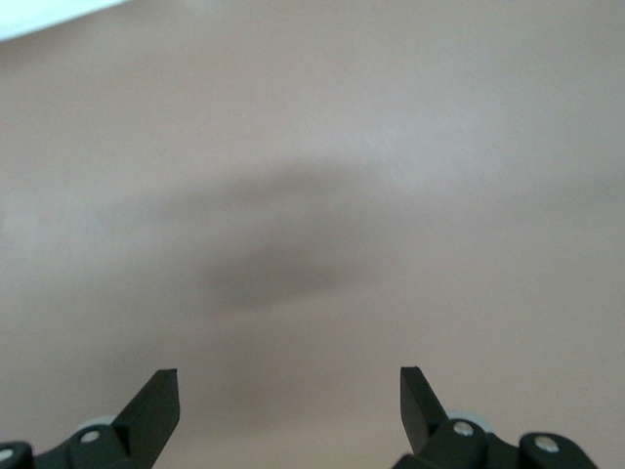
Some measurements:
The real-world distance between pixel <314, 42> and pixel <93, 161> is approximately 27.2cm.
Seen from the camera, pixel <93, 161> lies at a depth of 41.5cm.
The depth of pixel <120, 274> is 43.9cm.
